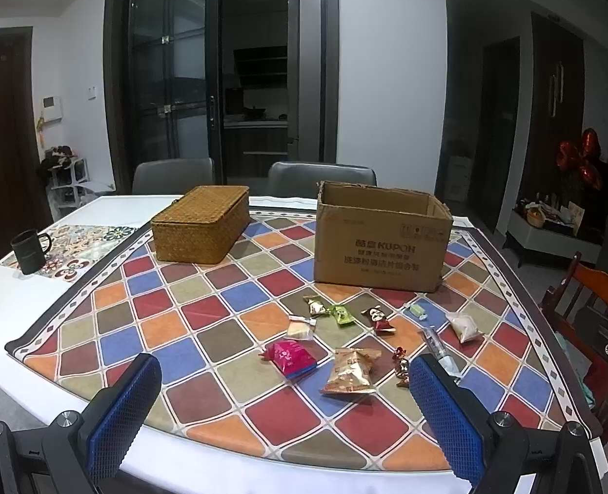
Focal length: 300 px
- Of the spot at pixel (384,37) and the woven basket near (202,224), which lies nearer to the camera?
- The woven basket near (202,224).
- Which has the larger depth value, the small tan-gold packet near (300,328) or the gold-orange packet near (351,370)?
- The small tan-gold packet.
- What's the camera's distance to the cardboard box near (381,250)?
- Roughly 49.5 cm.
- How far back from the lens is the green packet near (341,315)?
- Roughly 44.9 cm.
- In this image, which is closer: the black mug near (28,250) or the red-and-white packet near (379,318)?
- The red-and-white packet.
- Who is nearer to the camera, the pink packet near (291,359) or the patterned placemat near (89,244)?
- The pink packet.
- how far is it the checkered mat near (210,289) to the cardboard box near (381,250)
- Roughly 30.8 cm.
